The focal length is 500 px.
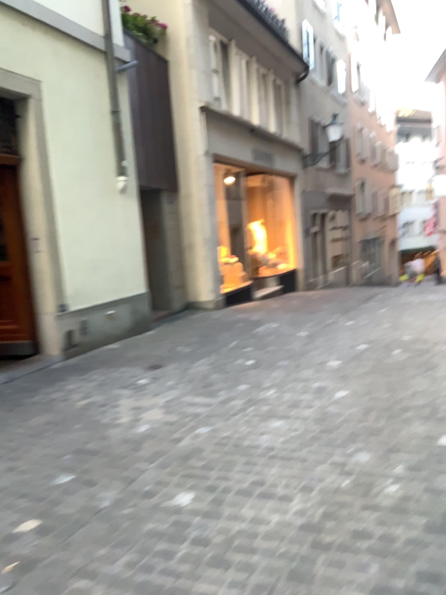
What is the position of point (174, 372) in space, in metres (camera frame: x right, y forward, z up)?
(-0.48, 4.96, -0.81)

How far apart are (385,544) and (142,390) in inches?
107

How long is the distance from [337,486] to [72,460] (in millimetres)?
1586

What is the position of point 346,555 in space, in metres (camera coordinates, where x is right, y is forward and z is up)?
(0.50, 1.99, -1.06)

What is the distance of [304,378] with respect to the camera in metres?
4.52

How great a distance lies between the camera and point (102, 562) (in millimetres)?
2092

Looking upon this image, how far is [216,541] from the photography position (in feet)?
7.07

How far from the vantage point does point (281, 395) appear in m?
4.09

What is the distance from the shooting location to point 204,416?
370cm

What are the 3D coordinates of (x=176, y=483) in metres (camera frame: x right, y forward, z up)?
(-0.25, 2.70, -1.04)

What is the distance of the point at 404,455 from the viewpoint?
281 cm

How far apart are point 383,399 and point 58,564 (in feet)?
8.41

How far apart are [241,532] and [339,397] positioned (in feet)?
6.29

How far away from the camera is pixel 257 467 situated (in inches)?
111

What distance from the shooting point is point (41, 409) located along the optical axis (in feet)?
12.9

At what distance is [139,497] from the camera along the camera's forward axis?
258 centimetres
